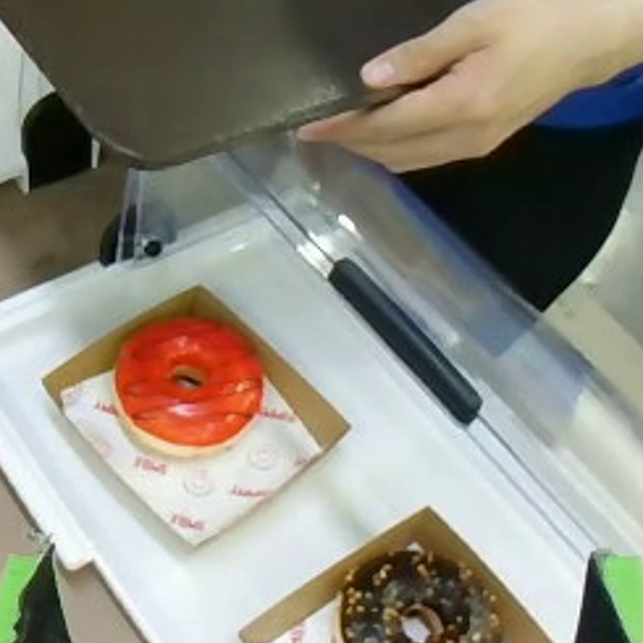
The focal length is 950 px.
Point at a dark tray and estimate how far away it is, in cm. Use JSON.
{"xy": [192, 32], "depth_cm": 49.4}
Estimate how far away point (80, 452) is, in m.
0.55
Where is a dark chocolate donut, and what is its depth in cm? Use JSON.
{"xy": [410, 594], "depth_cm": 50.7}
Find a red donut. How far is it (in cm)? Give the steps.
Location: (187, 373)
Edge pixels: (116, 387), (261, 387)
Size in the image = 261 − 116 = 145 px
Physical size ≈ 8.6 cm
Depth = focal length × physical size / size in the image = 950 × 8.6 / 145 = 56.3 cm
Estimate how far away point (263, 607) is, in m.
0.51
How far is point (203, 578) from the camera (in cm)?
51.8
